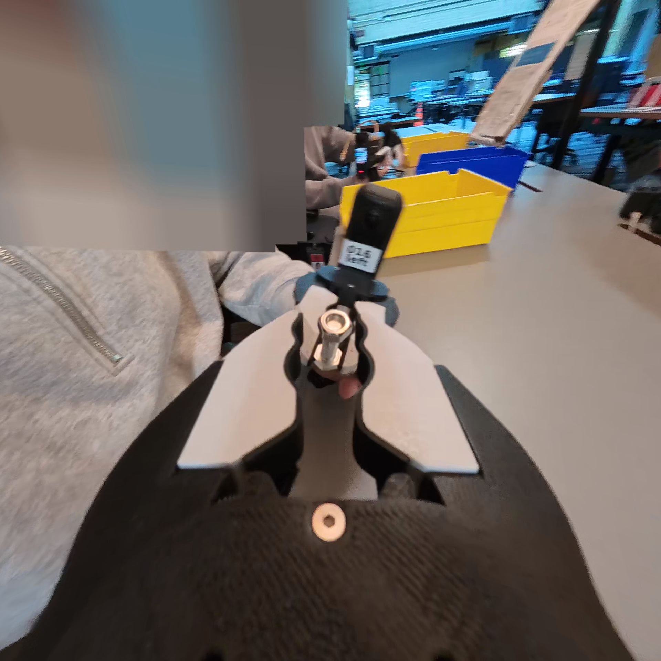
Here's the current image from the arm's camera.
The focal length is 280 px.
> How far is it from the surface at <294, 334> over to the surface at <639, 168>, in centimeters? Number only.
383.9
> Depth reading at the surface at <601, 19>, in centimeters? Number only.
104.5
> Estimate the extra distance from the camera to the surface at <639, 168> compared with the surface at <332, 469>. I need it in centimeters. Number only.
217.6
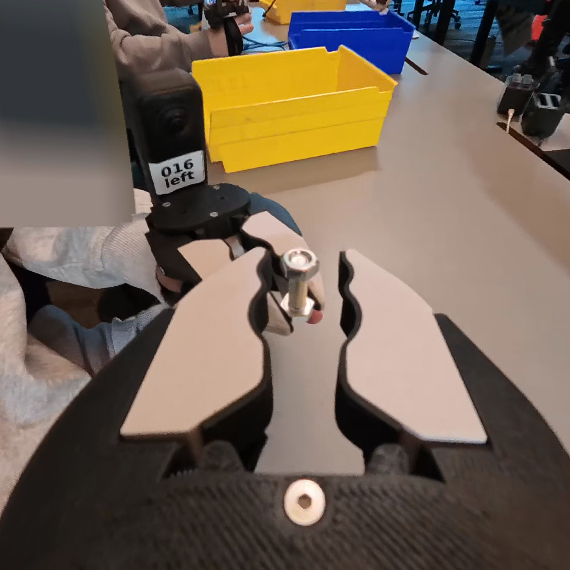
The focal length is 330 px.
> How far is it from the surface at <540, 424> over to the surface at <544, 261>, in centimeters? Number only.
40.6
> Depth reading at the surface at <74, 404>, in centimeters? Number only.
7.3
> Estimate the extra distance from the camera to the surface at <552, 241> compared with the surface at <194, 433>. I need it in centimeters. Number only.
32.8
